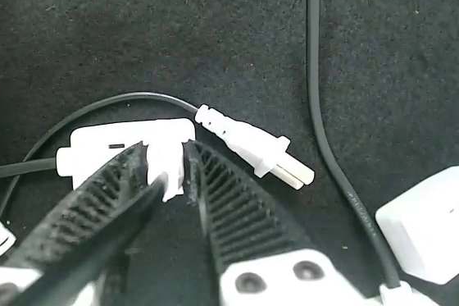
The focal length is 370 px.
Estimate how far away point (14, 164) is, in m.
0.156
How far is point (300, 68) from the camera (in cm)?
16.5
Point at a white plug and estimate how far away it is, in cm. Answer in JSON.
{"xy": [256, 145], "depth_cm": 15.0}
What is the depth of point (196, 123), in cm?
16.1
